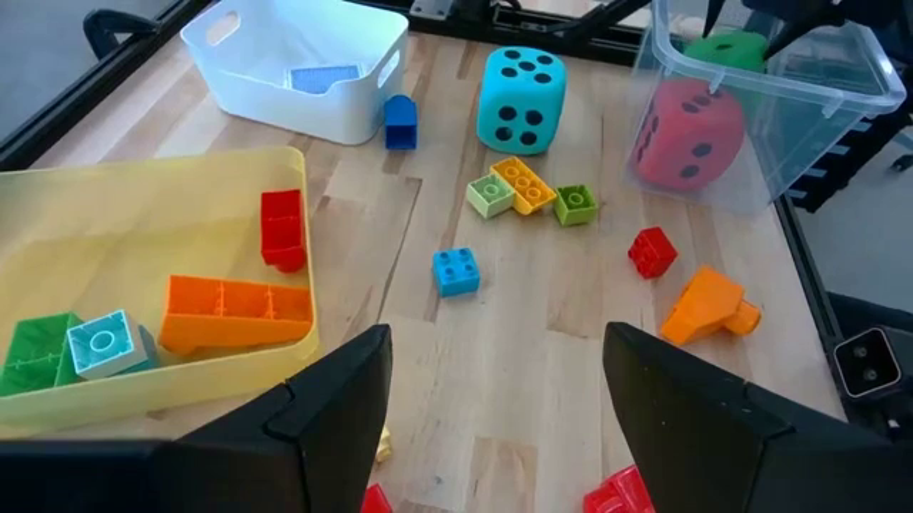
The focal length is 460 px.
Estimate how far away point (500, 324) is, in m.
0.37
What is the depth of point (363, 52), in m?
0.54
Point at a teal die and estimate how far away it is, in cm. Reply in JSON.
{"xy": [524, 80], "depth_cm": 43.9}
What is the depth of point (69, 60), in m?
2.07
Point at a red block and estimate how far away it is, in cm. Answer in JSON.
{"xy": [651, 254], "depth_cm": 39.3}
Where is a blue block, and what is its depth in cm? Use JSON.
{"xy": [454, 268], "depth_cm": 37.6}
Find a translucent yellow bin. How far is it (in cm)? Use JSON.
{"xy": [111, 227], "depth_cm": 39.3}
